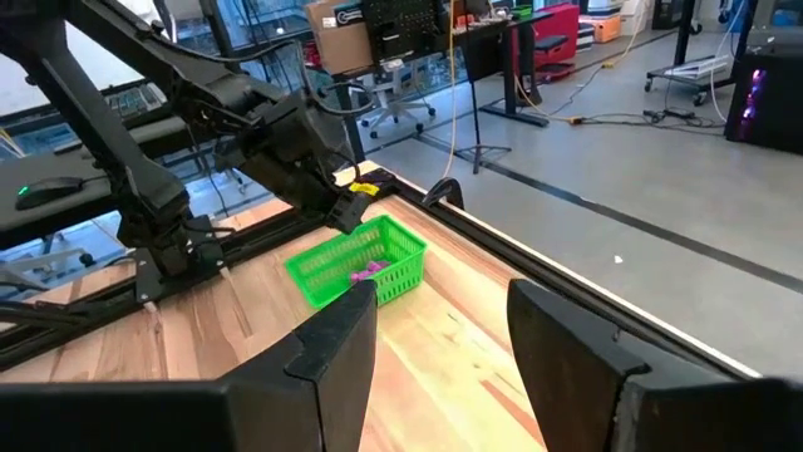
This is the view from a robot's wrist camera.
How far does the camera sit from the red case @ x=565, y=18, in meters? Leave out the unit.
3.786
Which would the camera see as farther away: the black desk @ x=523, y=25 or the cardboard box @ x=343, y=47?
black desk
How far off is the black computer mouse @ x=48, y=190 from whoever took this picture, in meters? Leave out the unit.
0.835
